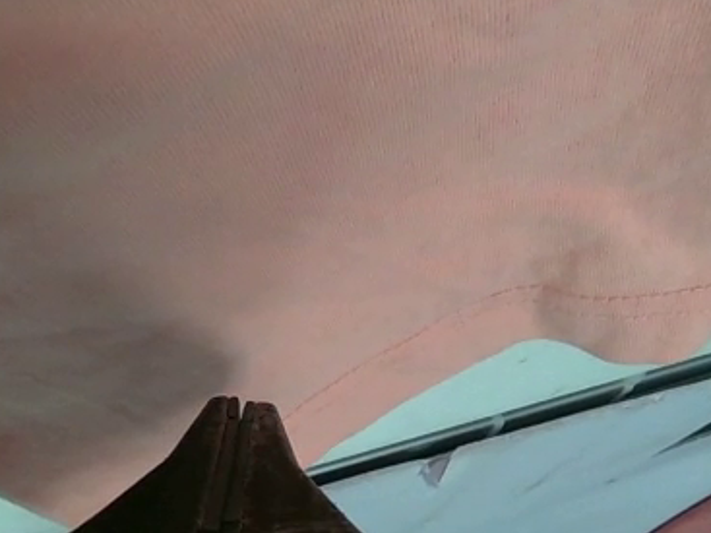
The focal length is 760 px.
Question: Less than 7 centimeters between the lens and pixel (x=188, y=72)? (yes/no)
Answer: No.

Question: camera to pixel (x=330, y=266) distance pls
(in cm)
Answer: 13.8 centimeters.

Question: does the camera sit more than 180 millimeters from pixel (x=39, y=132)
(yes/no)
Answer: No.

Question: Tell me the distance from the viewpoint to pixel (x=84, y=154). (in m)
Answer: 0.092 meters.

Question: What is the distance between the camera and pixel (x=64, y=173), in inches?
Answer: 3.6 inches.

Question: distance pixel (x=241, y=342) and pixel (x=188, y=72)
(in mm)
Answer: 66 millimeters.

